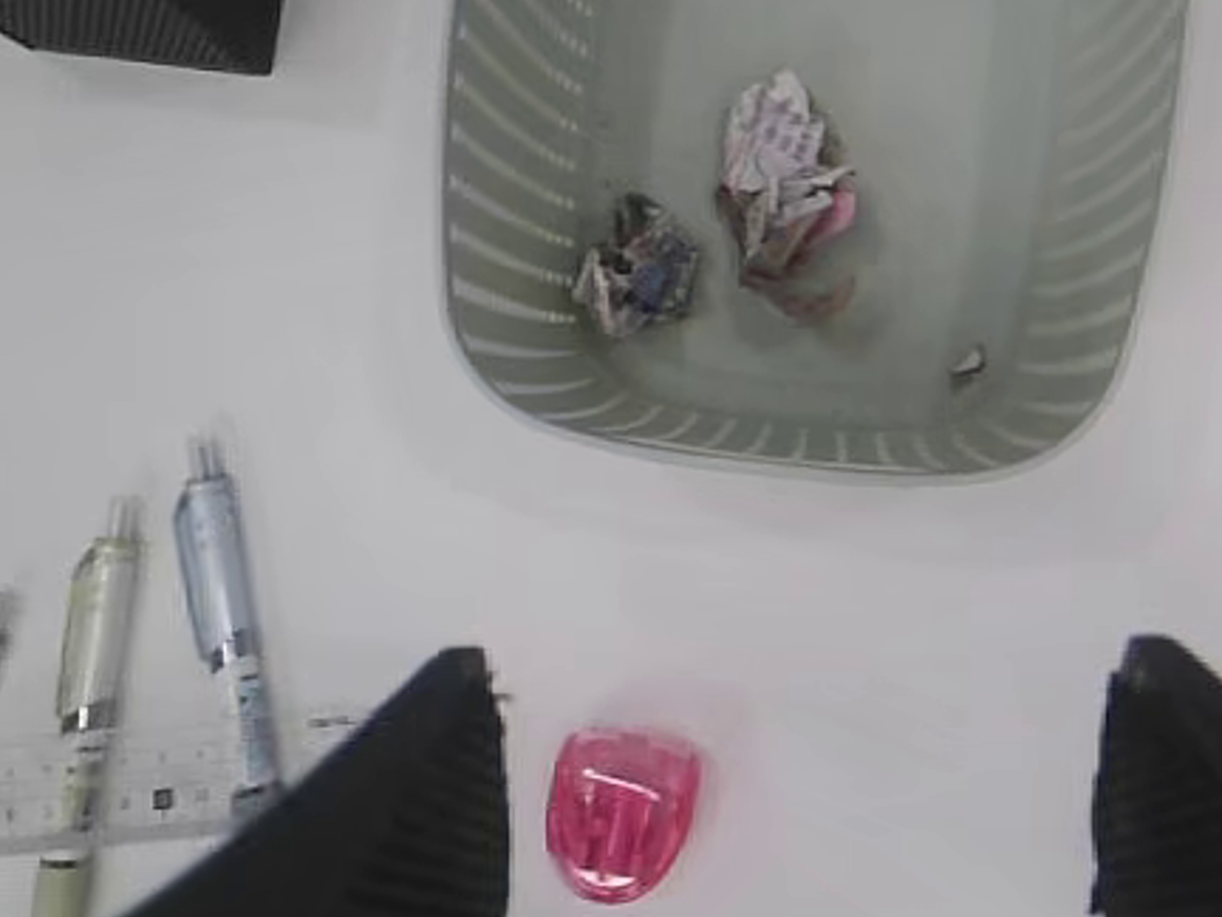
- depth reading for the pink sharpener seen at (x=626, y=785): 35.7 centimeters
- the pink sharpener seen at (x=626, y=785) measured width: 3.7 centimeters
